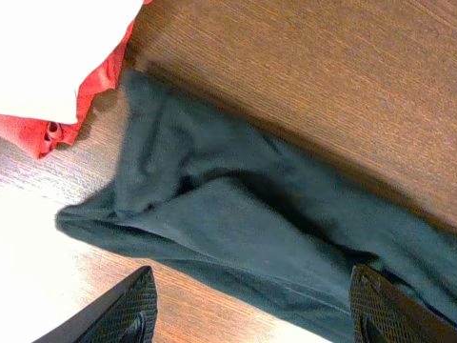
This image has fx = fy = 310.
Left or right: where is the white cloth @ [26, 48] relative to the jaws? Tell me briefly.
Should be left.

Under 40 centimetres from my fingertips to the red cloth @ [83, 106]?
Yes.

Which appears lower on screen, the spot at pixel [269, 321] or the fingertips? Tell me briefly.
The spot at pixel [269, 321] is lower in the 2D image.

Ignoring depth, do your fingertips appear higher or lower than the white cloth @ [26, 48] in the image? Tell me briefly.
In the image, the fingertips appear lower than the white cloth @ [26, 48].

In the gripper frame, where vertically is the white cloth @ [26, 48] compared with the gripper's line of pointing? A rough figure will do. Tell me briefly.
Around 5 centimetres up, I think.

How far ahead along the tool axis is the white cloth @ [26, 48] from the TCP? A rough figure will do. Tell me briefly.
Close to 18 centimetres.

